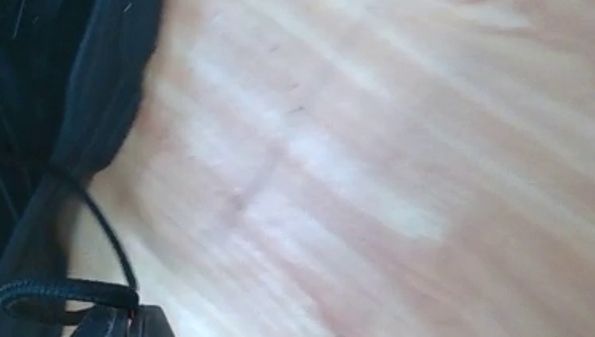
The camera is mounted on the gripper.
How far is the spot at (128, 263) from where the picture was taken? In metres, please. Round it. 0.28 metres.
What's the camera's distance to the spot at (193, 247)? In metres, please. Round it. 0.26 metres.
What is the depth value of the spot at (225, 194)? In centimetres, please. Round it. 26 centimetres.
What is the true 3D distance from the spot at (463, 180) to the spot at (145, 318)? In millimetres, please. 131 millimetres.
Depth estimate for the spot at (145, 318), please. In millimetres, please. 122 millimetres.
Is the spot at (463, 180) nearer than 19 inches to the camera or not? Yes.
